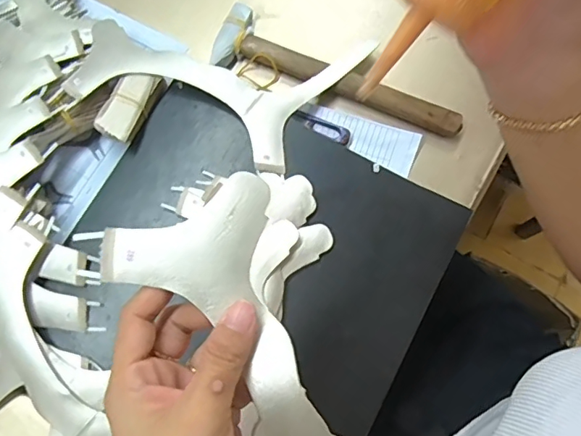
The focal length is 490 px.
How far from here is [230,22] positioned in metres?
0.492

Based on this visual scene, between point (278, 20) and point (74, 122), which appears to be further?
point (278, 20)

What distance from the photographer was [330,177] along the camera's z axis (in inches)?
17.65

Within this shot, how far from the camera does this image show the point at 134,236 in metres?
0.251

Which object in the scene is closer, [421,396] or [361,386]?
[361,386]

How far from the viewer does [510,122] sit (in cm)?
27.2

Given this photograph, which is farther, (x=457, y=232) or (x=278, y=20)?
(x=278, y=20)

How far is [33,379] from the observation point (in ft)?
1.291

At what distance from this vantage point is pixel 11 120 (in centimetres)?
43.5

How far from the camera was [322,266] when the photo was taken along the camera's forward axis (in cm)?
42.9

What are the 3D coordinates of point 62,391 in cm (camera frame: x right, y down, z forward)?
(-18.1, 13.8, 39.3)

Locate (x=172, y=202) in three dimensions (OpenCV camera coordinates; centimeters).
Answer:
(-10.6, -1.4, 44.0)

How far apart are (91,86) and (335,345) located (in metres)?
0.316

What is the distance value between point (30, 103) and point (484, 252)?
0.644 metres

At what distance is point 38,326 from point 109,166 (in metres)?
0.155

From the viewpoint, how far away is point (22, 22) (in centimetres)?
47.2

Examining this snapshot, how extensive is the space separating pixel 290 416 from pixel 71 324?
0.829 ft

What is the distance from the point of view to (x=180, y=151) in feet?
1.496

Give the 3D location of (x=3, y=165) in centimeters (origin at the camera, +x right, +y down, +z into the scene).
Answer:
(-24.4, -4.5, 41.9)

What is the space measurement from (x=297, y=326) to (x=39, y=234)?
0.227 metres

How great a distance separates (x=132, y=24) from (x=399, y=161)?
308 millimetres

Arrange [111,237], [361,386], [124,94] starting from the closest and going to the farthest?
[111,237] < [361,386] < [124,94]

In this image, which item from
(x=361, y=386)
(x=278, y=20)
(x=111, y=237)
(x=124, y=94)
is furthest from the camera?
(x=278, y=20)
